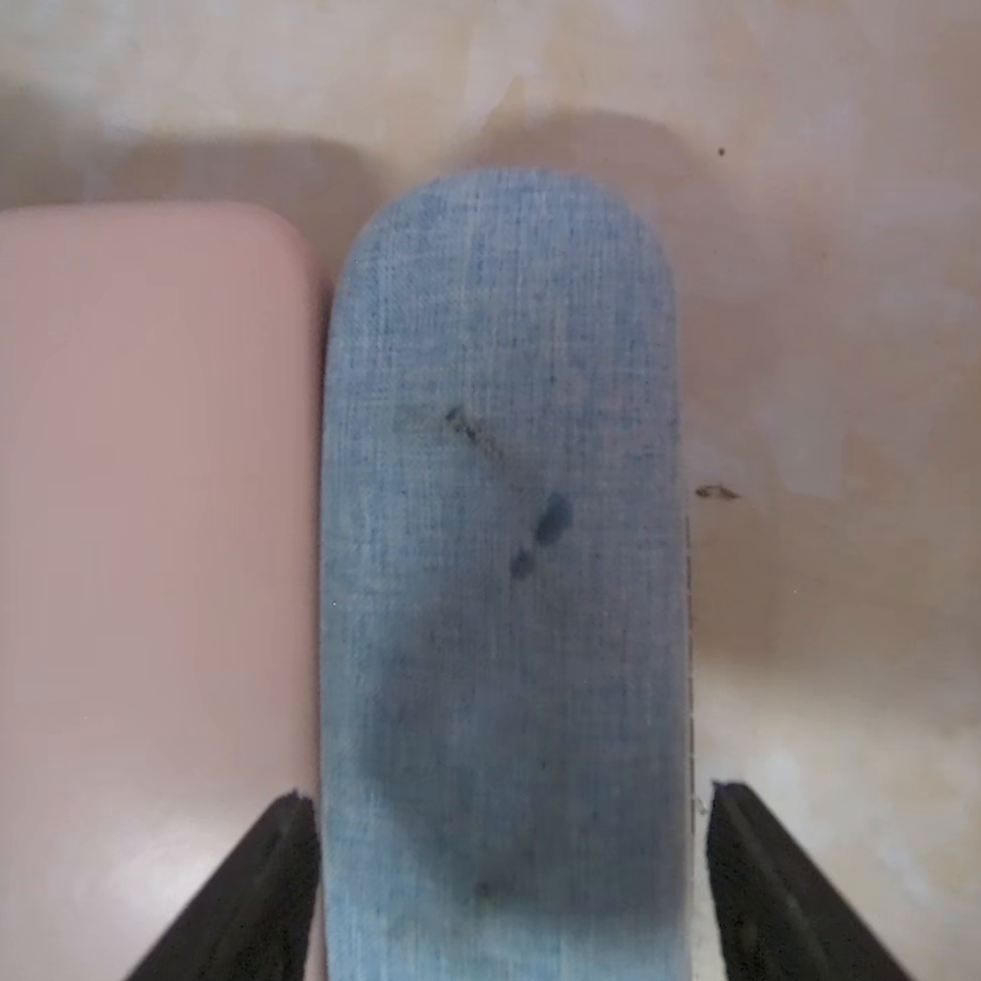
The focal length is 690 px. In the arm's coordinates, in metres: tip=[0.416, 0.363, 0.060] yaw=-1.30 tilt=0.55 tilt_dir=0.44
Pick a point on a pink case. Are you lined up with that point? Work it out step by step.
Pink case: pixel (125, 327)
Spot straight below the gripper: (526, 809)
Offset right in the image ≈ -0.070 m
Offset up in the image ≈ 0.070 m
Image right, in the arm's axes = (cos(yaw), sin(yaw)) = (cos(-1.30), sin(-1.30)) = (0.267, -0.964)
Image up, in the arm's axes = (-sin(yaw), cos(yaw)) = (0.964, 0.267)
Move = offset right × image right + offset up × image up = -0.070 × (0.267, -0.964) + 0.070 × (0.964, 0.267) = (0.049, 0.086) m
New position = tip + move = (0.416, 0.363) + (0.049, 0.086) = (0.465, 0.449) m
Length of the move = √(0.049² + 0.086²) = 0.099 m
Lined up (within 0.02 m)? 0.099 ≥ 0.02, so no
